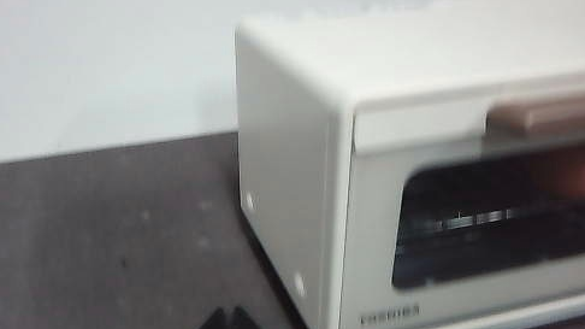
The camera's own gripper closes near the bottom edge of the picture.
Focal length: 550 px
1. Please report the left/right offset of the egg at (580, 175) from the gripper. Give it in cm.
right: 20.8
2. What is the remaining forward travel for the fingers to reach the egg at (580, 175) (cm)? Digits only.
20.5
